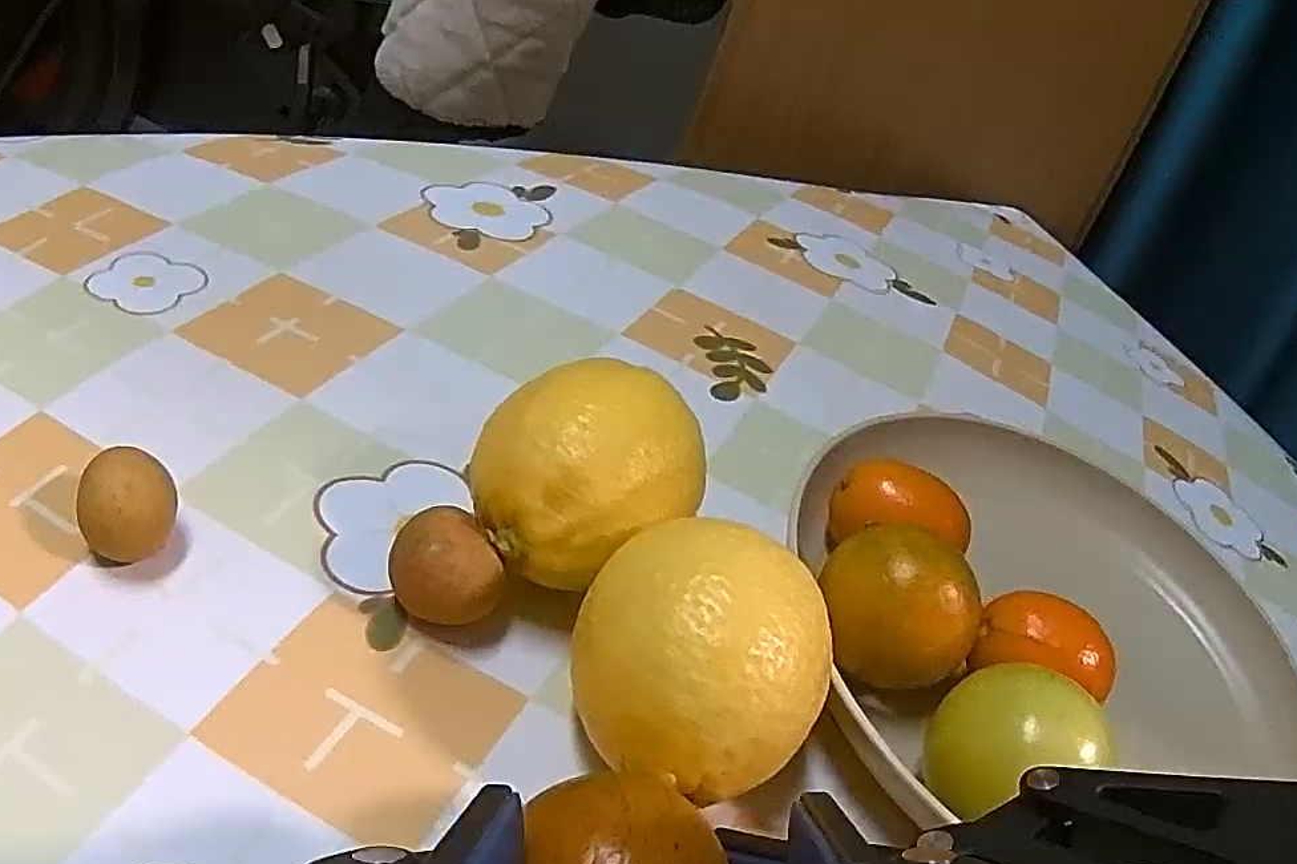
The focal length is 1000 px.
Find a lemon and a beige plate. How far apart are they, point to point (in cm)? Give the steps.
Lemon: at (699, 648), depth ~ 19.7 cm
Beige plate: at (1208, 697), depth ~ 29.9 cm
Gap across the image ~ 18.2 cm
Depth gap = 29.9 - 19.7 = 10.2 cm
Distance = sqrt(gap across the image**2 + depth gap**2) = sqrt(18.2**2 + 10.2**2) = 20.9 cm
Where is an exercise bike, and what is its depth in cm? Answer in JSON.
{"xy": [20, 7], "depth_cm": 83.0}
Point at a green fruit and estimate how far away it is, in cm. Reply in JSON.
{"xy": [1002, 721], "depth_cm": 21.2}
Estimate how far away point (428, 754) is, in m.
0.212
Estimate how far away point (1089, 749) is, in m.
0.208
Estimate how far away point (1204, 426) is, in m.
0.481
